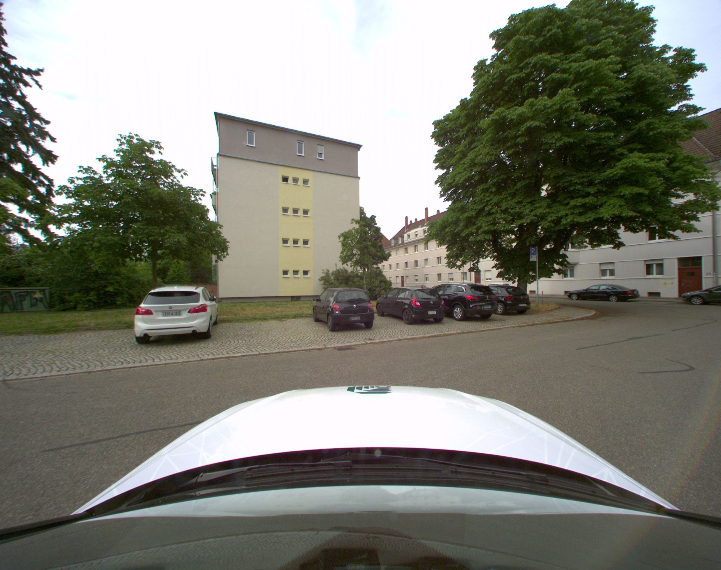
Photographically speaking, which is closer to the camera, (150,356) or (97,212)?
(150,356)

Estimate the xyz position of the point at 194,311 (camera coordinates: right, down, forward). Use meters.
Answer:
(-4.85, 0.78, 7.64)

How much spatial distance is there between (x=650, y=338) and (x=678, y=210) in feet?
42.6

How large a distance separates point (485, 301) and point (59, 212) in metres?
17.2

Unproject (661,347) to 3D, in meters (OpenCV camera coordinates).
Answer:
(6.97, 1.48, 6.35)

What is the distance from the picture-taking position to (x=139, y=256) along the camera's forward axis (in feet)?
36.7

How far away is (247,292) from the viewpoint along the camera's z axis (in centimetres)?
2259

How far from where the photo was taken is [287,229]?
23967mm

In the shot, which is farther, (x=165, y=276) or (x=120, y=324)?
(x=165, y=276)

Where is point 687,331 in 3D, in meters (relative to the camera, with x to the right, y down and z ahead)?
(9.84, 1.47, 8.25)

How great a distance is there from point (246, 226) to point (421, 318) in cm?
1814

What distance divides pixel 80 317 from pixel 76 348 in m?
8.27

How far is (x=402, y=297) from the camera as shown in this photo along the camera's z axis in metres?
11.4

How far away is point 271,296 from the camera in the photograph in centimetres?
2359

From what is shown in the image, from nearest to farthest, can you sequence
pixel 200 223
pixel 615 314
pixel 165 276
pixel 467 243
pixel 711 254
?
1. pixel 200 223
2. pixel 615 314
3. pixel 467 243
4. pixel 711 254
5. pixel 165 276

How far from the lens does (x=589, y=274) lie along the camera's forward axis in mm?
27437

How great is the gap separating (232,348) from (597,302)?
25509mm

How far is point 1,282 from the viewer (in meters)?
16.1

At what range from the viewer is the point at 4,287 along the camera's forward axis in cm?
1551

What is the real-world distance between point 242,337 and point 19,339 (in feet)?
21.4

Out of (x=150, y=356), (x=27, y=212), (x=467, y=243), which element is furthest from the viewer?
(x=27, y=212)

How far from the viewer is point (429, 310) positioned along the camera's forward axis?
34.8ft

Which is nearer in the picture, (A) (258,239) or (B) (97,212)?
(B) (97,212)
